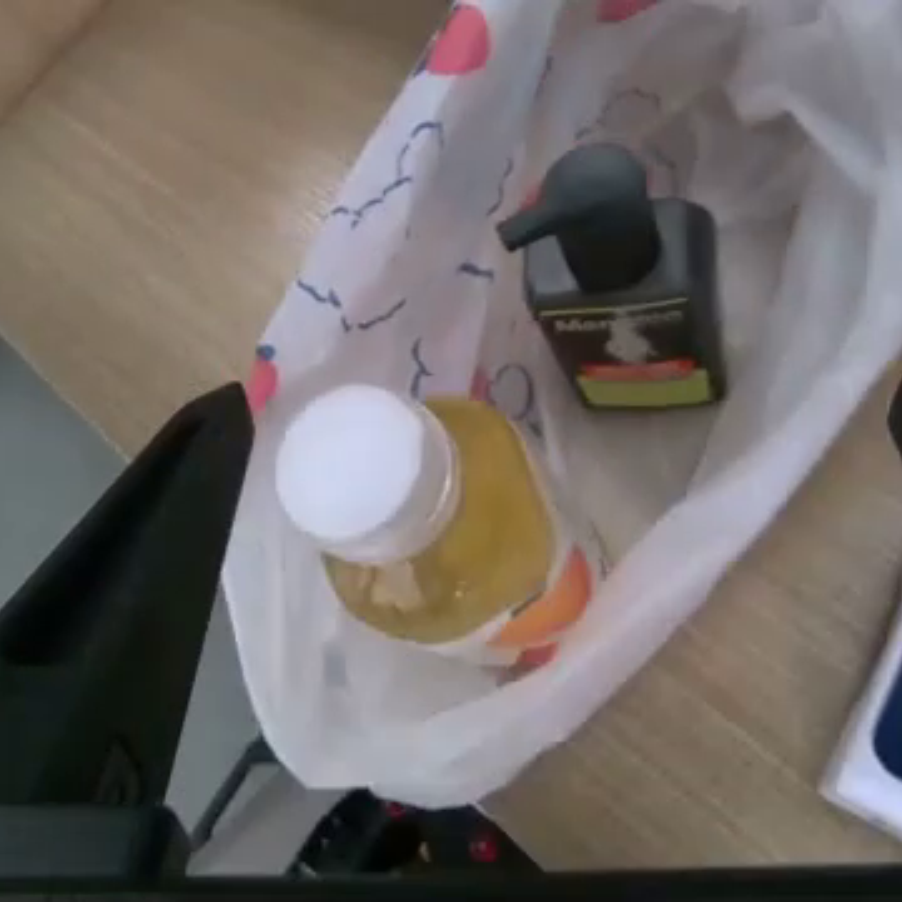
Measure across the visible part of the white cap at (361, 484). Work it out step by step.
Real span: about 4.0 cm
Edges: (328, 551), (404, 399)
Apparent span = sqrt((404 - 328)^2 + (551 - 399)^2) = 170 px
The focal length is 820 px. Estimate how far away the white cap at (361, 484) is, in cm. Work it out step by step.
Depth = focal length * real span / apparent span = 820 * 4.0 / 170 = 19.3 cm
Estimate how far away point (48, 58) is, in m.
0.527
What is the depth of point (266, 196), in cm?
41.7
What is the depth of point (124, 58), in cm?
50.0
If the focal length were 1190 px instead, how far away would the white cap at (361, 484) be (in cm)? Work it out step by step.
Depth = focal length * real span / apparent span = 1190 * 4.0 / 170 = 28.0 cm
